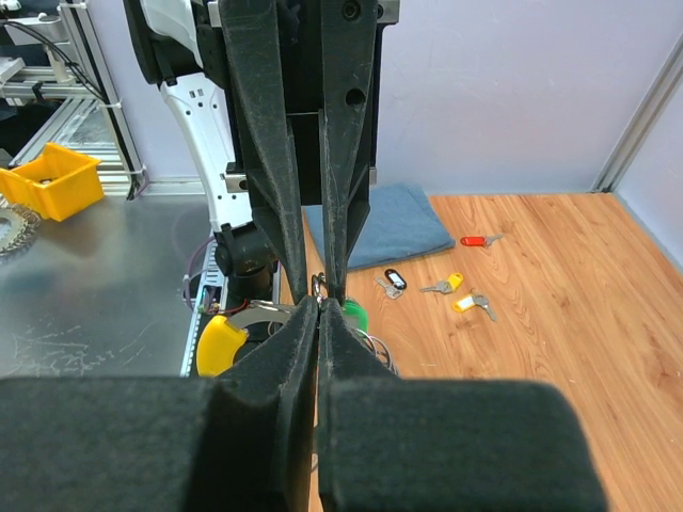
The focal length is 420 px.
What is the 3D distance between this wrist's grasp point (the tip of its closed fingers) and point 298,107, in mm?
90

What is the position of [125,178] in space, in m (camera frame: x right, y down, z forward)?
(-0.447, -0.157, 0.867)

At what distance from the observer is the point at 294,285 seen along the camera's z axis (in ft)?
0.510

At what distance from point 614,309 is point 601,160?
398mm

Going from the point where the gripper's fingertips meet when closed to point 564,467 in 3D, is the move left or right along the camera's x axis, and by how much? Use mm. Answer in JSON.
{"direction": "right", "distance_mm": 23}

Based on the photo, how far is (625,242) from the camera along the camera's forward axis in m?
0.786

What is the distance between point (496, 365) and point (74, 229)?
0.756m

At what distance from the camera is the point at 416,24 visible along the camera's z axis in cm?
68.7

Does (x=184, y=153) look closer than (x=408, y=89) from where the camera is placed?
No

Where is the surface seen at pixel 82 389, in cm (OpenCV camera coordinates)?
(-2.0, 1.1, 3.3)

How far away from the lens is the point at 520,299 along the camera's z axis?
2.224 ft

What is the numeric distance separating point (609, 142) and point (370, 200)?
53.1 cm

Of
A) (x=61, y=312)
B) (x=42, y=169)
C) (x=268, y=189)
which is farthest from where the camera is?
(x=42, y=169)

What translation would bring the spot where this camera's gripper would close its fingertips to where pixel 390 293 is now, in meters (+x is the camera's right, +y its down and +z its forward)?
(0.091, 0.046, 0.528)

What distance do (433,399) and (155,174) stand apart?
0.925 meters

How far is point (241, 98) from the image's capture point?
0.162m

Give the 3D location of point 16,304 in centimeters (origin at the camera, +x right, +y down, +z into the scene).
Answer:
(-49.4, 7.9, 63.1)

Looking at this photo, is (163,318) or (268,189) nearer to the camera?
(268,189)

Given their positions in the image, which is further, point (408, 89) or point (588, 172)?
point (588, 172)

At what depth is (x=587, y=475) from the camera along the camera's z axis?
29mm

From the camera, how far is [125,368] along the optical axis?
0.563m

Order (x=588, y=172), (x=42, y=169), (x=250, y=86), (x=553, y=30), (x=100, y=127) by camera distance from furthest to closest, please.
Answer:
1. (x=100, y=127)
2. (x=588, y=172)
3. (x=42, y=169)
4. (x=553, y=30)
5. (x=250, y=86)

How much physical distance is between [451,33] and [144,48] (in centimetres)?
49.7

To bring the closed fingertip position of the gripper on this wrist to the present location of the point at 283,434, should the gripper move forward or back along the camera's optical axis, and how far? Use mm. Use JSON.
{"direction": "back", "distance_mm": 97}

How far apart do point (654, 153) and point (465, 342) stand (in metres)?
0.589

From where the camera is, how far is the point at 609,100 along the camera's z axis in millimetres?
804

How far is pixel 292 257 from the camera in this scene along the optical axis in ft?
0.516
